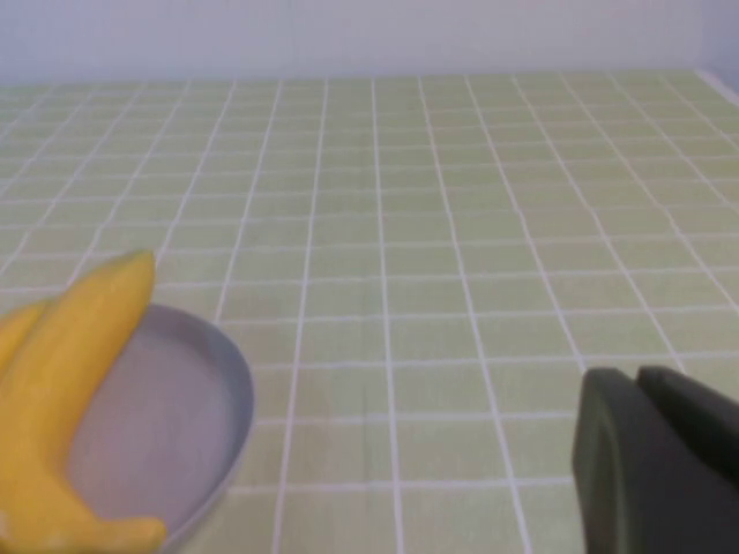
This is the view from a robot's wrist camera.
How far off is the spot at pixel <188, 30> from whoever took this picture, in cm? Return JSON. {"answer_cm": 67.2}
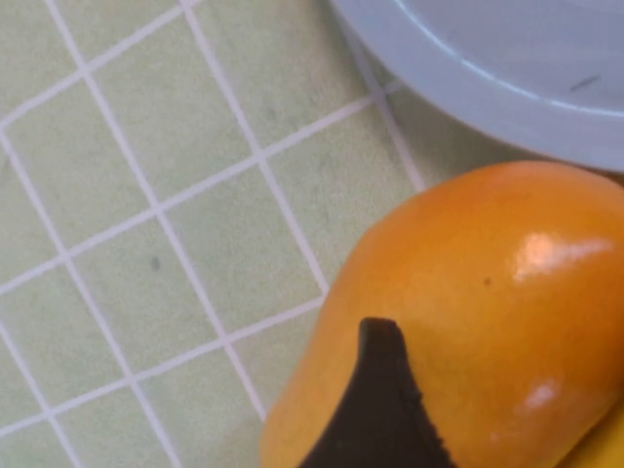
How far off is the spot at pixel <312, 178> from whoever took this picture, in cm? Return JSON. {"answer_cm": 17.5}
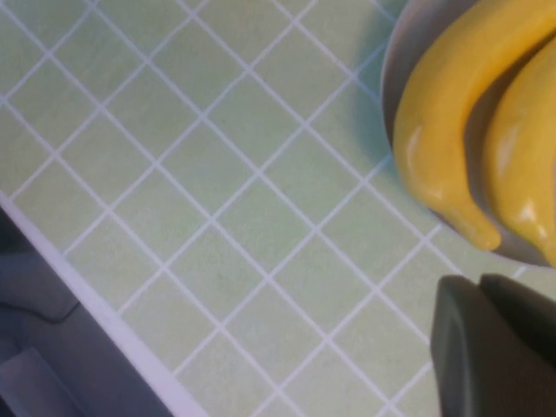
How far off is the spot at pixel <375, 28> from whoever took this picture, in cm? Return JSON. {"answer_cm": 31.7}
